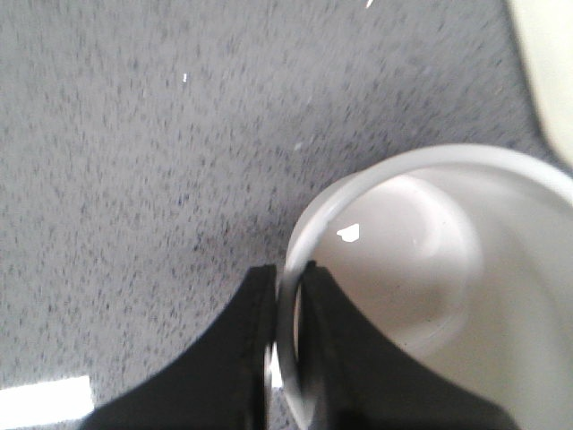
Pixel (431,385) vs pixel (217,222): is the first one farther from the camera? Write 1 for yes and 0 for no. 0
Let me know the depth of pixel (243,348). 7.7 centimetres
Estimate how far from the lens pixel (61,349) is. 26.4 centimetres
I'd like the distance from the camera to pixel (74,375). 26.0 centimetres
Which of these is closer to the viewer: pixel (487,82) or pixel (488,174)? Pixel (488,174)
